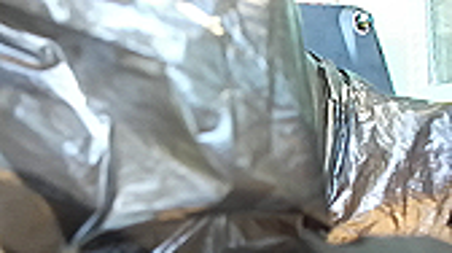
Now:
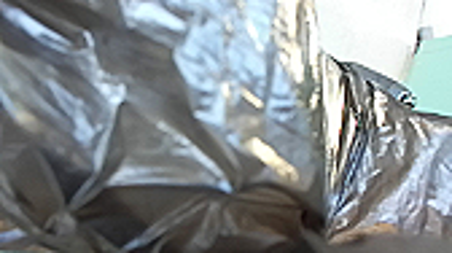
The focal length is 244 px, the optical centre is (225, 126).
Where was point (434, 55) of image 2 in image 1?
out of view
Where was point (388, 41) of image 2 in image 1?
out of view
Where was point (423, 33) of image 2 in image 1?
out of view
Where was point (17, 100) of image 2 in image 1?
out of view
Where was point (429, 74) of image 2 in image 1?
out of view
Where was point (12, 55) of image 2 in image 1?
out of view
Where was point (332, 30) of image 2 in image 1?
out of view
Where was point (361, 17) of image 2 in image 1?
out of view
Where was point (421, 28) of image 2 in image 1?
out of view
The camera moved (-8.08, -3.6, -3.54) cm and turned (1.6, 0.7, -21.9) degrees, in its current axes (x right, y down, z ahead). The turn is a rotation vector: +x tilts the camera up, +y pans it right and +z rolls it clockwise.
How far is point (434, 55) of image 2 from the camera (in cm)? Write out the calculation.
Match in image 1: out of view, so can't triangulate
Depth by eye ≈ 99.0 cm
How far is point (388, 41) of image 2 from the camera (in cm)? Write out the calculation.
Match in image 1: out of view, so can't triangulate
Depth by eye ≈ 106.1 cm
